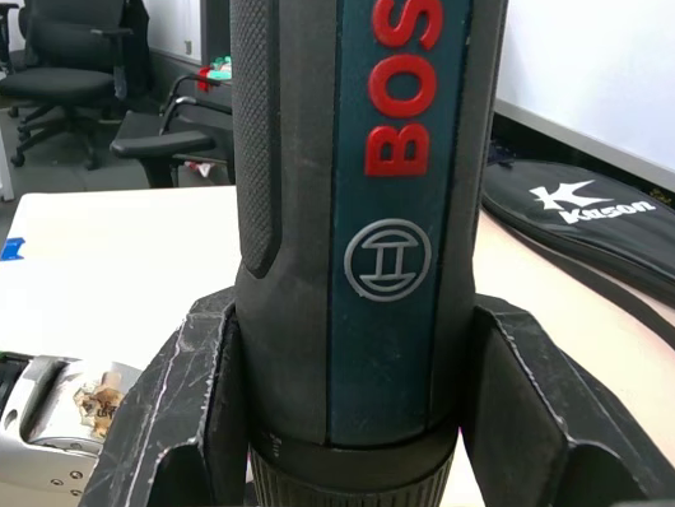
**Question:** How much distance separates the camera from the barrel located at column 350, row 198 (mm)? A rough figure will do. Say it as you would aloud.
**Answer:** Sixty-two millimetres

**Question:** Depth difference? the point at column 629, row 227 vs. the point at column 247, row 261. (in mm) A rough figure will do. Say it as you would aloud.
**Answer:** Five hundred twelve millimetres

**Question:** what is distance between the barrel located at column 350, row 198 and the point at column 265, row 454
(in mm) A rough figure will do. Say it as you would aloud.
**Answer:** Forty-five millimetres

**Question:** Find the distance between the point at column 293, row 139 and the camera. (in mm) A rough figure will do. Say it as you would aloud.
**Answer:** Sixty millimetres

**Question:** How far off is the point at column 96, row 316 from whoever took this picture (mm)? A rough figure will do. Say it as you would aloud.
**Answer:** Three hundred ninety-six millimetres

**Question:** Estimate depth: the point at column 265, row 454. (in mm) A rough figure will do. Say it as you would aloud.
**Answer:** Eighty millimetres

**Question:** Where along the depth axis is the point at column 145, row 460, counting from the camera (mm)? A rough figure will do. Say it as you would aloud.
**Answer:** Fifty-five millimetres

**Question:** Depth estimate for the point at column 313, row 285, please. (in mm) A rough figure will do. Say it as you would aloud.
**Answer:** Sixty-six millimetres

